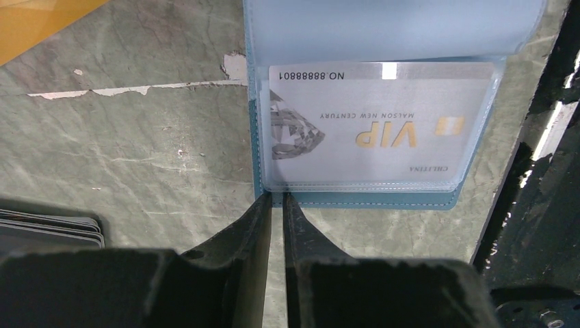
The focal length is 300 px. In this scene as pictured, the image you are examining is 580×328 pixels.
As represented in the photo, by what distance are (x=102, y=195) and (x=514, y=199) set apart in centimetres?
22.0

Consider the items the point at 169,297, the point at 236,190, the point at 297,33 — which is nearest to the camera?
the point at 169,297

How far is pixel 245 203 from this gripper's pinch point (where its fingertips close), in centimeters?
1.9

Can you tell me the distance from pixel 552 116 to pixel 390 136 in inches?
3.16

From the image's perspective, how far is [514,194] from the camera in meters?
0.159

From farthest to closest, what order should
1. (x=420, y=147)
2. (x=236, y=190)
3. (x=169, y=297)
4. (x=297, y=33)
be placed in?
(x=236, y=190) → (x=420, y=147) → (x=297, y=33) → (x=169, y=297)

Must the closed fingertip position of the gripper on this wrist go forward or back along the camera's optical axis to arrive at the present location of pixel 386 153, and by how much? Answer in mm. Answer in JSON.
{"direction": "back", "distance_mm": 19}

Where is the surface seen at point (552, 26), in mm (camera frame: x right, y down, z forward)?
(104, -55, 115)

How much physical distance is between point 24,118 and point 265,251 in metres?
0.121

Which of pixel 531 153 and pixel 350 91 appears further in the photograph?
pixel 531 153

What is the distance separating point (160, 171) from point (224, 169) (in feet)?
0.104

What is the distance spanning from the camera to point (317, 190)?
14.2 centimetres

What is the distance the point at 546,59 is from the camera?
0.122m

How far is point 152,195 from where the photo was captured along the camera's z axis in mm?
152

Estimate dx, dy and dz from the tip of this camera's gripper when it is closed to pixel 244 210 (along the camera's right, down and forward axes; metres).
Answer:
(-0.018, 0.006, 0.009)

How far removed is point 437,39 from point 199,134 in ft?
0.341

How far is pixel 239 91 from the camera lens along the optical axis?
0.411ft

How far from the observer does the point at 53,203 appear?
153mm

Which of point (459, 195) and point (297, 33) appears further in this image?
point (459, 195)

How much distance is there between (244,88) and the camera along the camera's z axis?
12.5 centimetres

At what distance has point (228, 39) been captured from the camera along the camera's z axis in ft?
0.375

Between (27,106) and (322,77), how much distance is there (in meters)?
0.127

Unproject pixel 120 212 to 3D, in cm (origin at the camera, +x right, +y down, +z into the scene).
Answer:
(-9.0, 2.5, 15.7)

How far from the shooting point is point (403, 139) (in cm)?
12.6

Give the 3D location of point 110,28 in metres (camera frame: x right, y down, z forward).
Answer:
(-0.068, -0.052, 0.111)

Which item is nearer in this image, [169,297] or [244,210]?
[169,297]

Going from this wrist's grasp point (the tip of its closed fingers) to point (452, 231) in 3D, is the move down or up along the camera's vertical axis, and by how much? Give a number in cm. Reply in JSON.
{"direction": "down", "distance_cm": 2.1}
